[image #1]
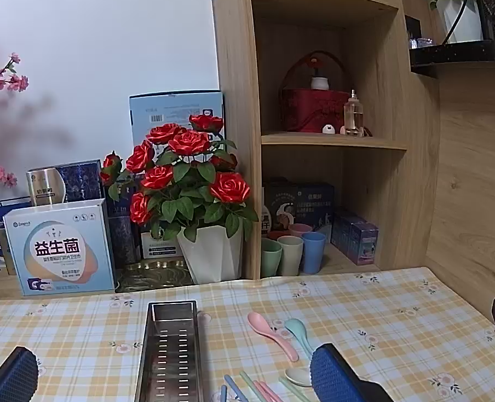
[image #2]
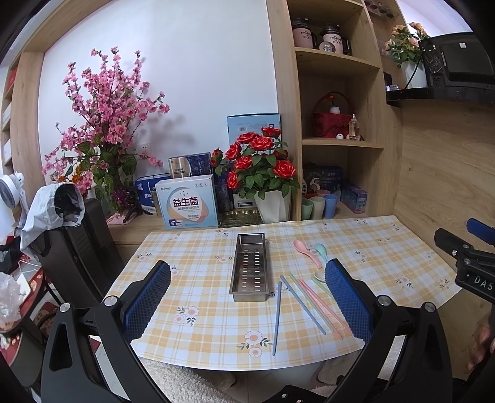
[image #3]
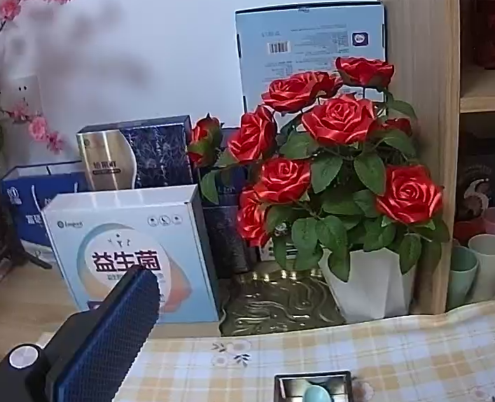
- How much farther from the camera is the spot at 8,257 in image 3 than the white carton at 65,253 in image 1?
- 19.6 centimetres
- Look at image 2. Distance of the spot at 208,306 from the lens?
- approximately 43.8 centimetres
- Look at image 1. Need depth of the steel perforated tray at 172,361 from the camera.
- approximately 53.1 centimetres
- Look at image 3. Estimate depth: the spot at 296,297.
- approximately 78.5 centimetres
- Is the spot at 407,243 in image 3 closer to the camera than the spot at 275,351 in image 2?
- no
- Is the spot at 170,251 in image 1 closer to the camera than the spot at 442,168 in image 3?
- no
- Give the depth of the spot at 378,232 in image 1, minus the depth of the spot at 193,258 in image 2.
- 34.9 centimetres
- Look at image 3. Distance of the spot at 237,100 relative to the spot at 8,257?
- approximately 69.0 centimetres
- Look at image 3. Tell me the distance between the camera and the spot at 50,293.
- approximately 87.6 centimetres
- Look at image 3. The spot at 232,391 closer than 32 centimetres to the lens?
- no
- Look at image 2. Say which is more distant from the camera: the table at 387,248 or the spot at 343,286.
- the table at 387,248
